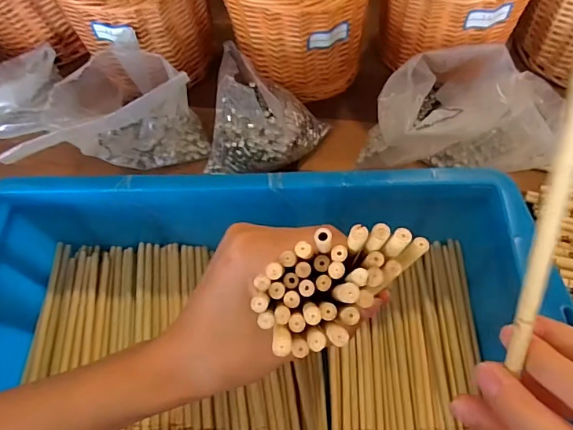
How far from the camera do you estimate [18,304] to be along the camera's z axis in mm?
366

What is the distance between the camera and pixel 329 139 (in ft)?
1.708

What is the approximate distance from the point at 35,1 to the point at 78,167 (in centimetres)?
20.5

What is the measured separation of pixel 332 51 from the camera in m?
0.473

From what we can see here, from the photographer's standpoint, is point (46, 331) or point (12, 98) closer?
point (46, 331)

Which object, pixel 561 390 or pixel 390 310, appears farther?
pixel 390 310

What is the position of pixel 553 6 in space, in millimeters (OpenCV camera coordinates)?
(292, -228, 471)

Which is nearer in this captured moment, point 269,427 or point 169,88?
point 269,427

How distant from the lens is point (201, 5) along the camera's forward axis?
0.491 meters

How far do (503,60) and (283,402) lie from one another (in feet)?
1.282

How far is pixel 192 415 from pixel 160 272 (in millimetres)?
120

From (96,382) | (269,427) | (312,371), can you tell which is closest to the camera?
(96,382)

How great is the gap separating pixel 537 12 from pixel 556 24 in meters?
0.033

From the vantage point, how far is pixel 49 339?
1.226 feet

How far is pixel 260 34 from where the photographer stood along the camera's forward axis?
45.4 cm

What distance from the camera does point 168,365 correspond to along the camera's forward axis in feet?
0.781

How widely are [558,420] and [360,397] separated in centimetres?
20.9

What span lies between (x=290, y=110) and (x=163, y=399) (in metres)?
0.314

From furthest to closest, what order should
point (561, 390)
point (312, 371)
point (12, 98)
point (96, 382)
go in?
point (12, 98)
point (312, 371)
point (96, 382)
point (561, 390)

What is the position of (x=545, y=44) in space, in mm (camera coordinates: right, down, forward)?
(304, -201, 509)

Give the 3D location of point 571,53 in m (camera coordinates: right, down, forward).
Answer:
(0.320, -0.181, 0.486)

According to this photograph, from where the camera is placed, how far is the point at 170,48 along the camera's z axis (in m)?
0.501

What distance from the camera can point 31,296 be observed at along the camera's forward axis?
1.243 feet
